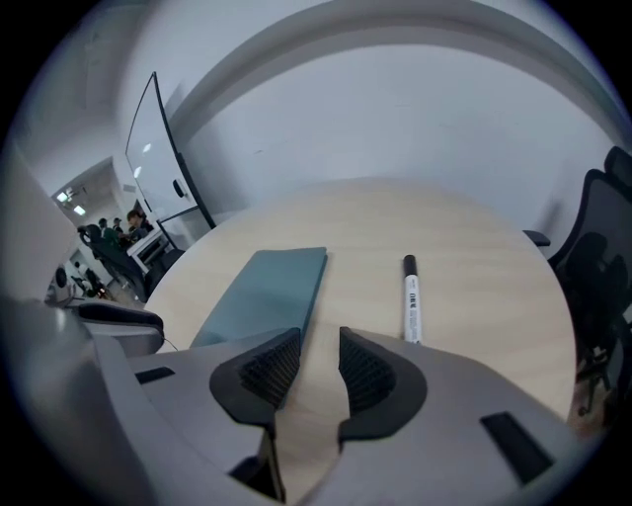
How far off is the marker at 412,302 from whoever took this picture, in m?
That's 0.141 metres.
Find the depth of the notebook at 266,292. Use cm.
21.1 centimetres.
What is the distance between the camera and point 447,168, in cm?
Point 447,168 sits about 48.7 centimetres away.
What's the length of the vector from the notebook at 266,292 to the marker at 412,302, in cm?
They're about 19.2 centimetres apart.
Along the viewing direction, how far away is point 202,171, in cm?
Approximately 98.8 centimetres.
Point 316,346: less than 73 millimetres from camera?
no
